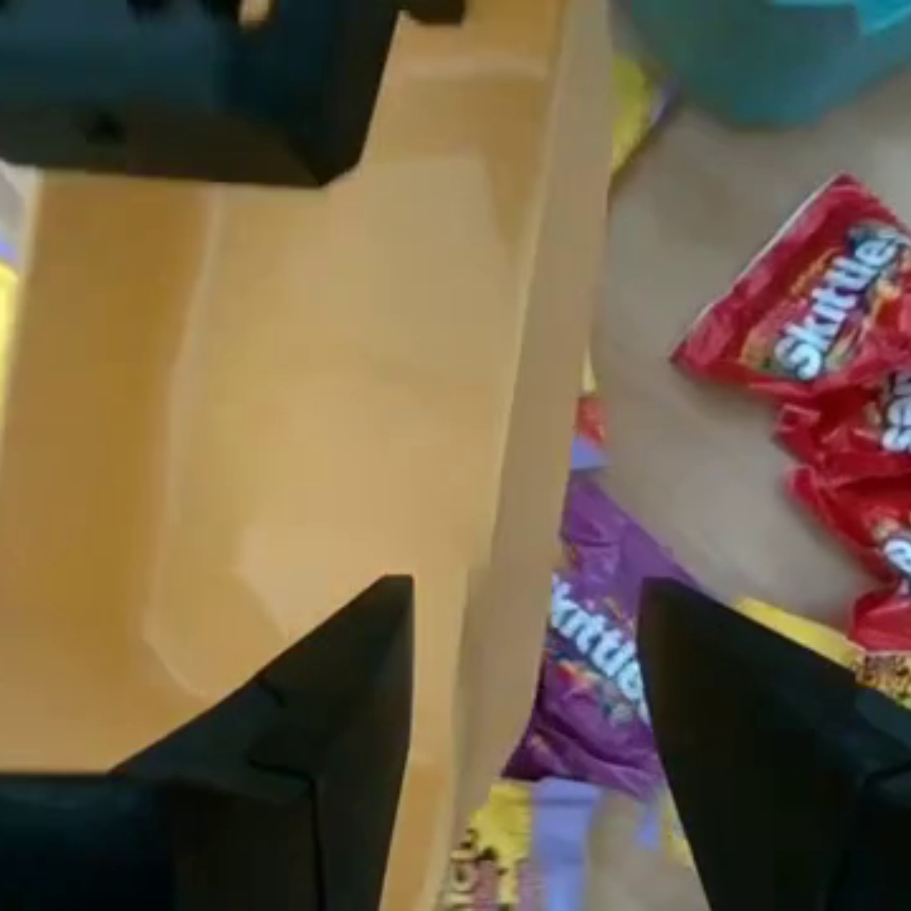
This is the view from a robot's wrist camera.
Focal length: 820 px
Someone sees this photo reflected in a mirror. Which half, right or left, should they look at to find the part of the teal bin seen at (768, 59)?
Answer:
Left
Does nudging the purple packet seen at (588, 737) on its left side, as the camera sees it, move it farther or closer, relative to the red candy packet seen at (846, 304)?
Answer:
Closer
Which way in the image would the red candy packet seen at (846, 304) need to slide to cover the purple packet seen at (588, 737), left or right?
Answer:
Left
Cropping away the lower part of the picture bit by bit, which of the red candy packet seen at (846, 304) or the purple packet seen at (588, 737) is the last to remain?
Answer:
The red candy packet
